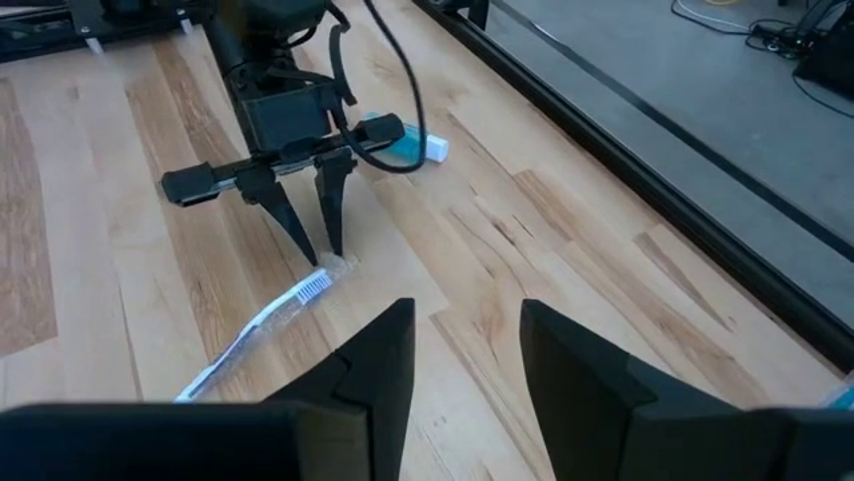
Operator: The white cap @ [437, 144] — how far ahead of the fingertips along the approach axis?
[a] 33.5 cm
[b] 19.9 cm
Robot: a
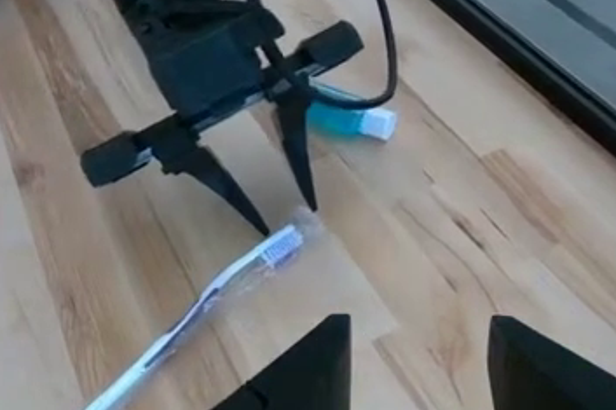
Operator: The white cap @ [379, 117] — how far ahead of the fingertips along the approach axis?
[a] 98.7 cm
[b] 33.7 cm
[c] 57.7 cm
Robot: b
